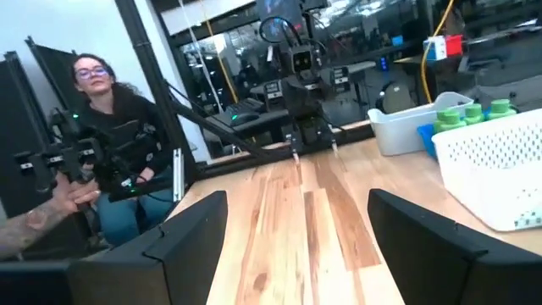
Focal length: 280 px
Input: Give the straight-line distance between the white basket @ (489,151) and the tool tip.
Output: 445 mm
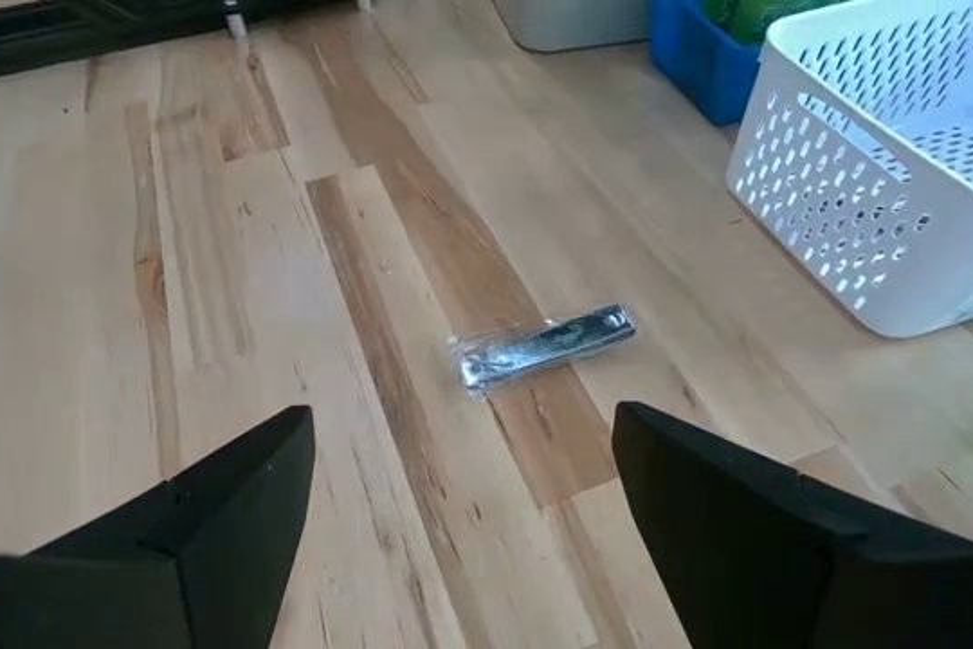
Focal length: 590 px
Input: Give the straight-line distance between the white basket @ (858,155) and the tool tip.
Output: 236 mm
